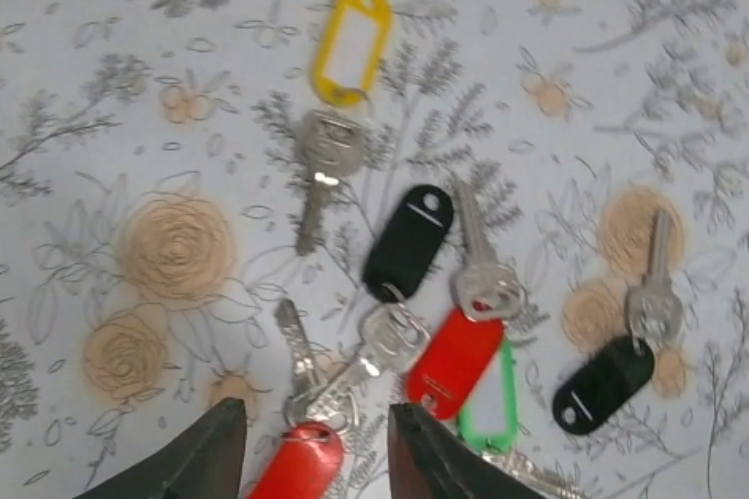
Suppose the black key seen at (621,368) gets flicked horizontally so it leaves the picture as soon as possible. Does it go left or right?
right
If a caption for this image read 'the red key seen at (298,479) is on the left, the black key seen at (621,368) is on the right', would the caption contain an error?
no
